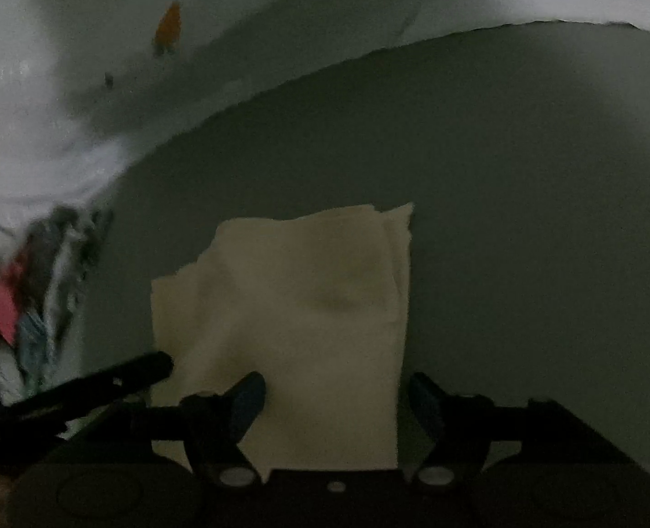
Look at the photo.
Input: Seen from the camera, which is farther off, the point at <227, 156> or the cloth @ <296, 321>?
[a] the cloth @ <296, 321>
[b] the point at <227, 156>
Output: b
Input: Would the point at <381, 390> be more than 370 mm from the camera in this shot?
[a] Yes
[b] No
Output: b
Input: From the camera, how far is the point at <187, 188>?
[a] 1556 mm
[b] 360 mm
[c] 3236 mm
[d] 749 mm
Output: b
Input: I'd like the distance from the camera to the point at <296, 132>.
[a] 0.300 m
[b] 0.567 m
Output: a
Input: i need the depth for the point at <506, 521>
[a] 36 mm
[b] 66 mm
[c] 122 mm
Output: a
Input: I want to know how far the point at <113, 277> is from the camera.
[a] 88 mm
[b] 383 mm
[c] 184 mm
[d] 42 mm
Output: b
